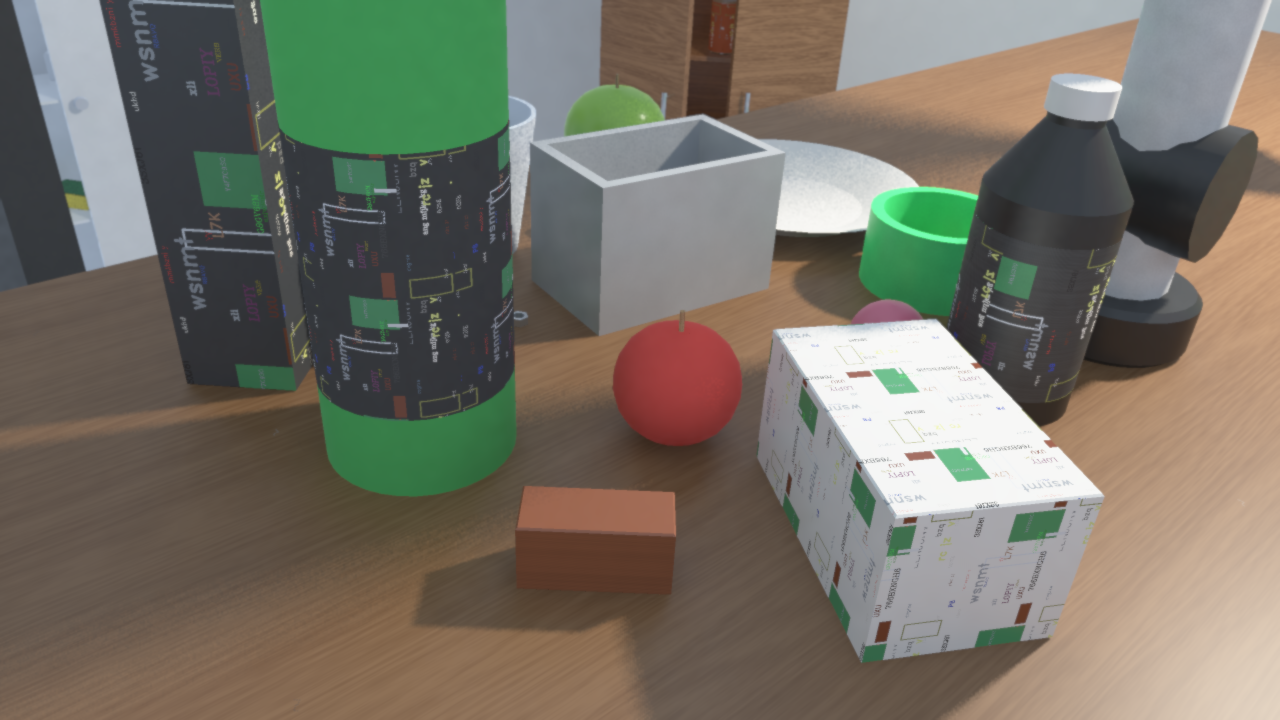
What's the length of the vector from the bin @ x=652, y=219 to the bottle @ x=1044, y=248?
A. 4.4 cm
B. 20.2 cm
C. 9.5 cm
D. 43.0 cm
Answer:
B. 20.2 cm
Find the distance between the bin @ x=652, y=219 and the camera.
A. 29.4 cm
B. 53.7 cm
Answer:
B. 53.7 cm
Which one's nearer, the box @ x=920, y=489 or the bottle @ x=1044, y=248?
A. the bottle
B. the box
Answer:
B. the box
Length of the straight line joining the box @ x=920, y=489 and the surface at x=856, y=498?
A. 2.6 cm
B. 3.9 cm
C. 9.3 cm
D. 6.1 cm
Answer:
A. 2.6 cm
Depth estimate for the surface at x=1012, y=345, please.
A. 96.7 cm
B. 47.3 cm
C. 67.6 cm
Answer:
B. 47.3 cm
